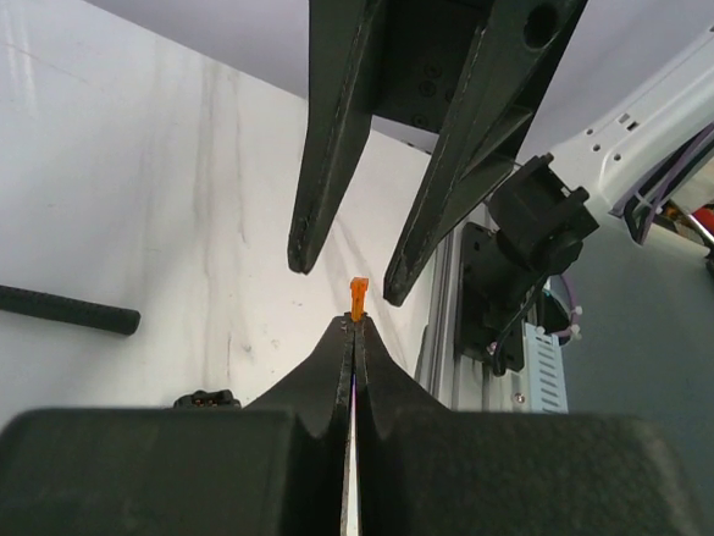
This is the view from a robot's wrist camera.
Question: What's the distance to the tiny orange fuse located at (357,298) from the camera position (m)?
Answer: 0.15 m

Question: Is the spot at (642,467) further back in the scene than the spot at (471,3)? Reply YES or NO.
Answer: NO

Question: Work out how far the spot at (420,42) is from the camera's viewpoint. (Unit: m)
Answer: 0.16 m

